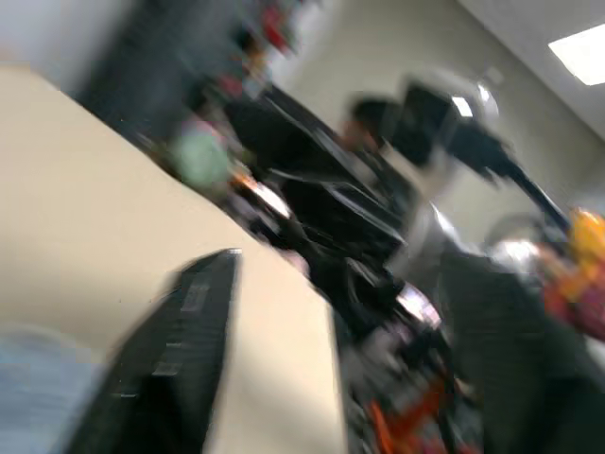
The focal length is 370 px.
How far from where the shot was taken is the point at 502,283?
0.079 metres

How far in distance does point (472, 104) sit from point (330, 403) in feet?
0.997

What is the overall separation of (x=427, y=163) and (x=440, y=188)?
0.016 meters

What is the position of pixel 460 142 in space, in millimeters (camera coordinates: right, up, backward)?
(82, 45, -194)

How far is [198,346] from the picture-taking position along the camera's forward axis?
2.64 inches

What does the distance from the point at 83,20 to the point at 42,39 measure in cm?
11.1

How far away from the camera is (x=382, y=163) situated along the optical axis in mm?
207

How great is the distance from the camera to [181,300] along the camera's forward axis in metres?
0.073

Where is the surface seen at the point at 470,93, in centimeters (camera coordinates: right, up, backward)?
(8.4, 6.9, -18.7)

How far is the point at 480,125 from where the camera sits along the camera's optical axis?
0.617ft

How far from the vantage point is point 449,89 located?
190 millimetres

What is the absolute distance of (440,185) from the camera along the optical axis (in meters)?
0.205

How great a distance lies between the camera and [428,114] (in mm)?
196

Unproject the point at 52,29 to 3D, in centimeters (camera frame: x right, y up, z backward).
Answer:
(-55.8, 43.9, -80.9)

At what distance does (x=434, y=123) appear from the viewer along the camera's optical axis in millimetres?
195

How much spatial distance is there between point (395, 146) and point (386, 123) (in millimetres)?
15
